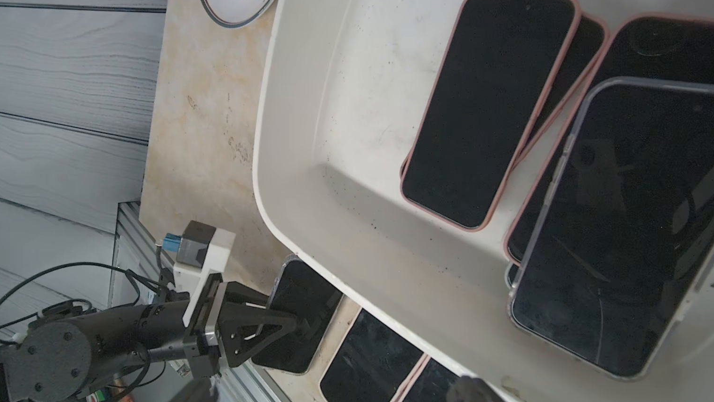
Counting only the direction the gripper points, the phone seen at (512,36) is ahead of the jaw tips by 160 mm.
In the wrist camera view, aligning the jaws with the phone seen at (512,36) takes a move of 109 mm to the right and 85 mm up.
